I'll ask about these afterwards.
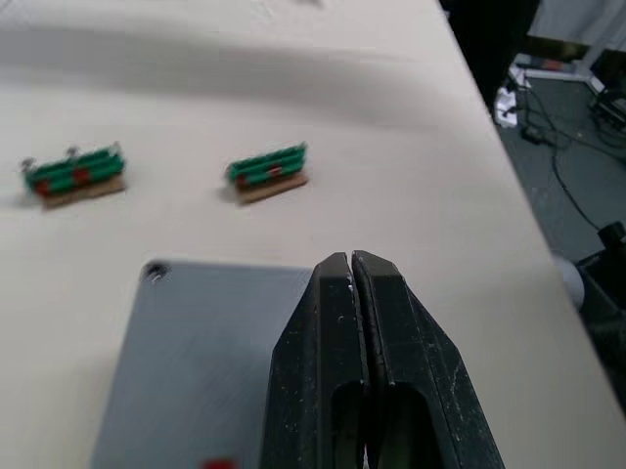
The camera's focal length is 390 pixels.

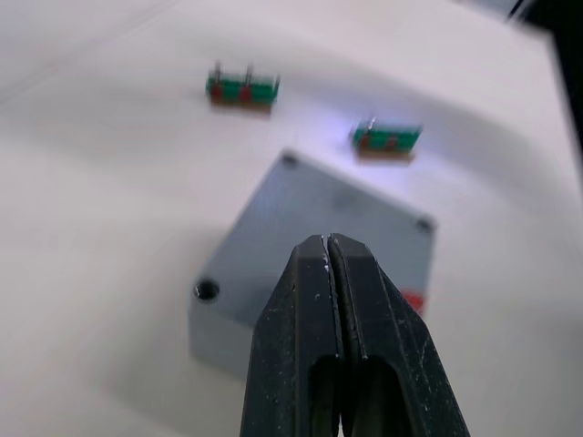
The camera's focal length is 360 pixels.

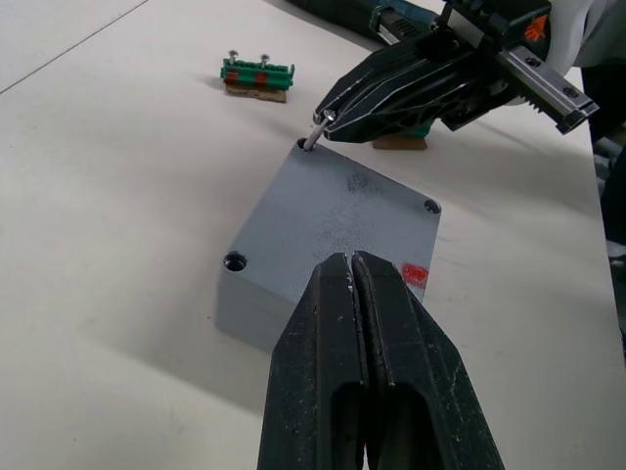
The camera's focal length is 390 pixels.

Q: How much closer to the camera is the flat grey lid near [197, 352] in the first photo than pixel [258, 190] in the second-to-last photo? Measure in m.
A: 0.030 m
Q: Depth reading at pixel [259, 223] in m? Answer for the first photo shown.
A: 0.216 m
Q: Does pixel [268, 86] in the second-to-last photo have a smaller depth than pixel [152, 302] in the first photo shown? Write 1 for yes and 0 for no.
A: 0
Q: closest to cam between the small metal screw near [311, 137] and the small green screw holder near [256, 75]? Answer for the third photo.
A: The small metal screw
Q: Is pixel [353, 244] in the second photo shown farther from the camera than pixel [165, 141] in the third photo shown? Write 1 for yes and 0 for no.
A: 0
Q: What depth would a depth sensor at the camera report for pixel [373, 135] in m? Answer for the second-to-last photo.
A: 0.249 m
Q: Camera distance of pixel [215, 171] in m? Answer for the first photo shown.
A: 0.235 m
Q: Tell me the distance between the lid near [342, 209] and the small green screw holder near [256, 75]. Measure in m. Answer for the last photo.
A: 0.139 m
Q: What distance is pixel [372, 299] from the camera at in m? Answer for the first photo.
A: 0.072 m
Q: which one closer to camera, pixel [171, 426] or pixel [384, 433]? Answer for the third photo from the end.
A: Pixel [384, 433]
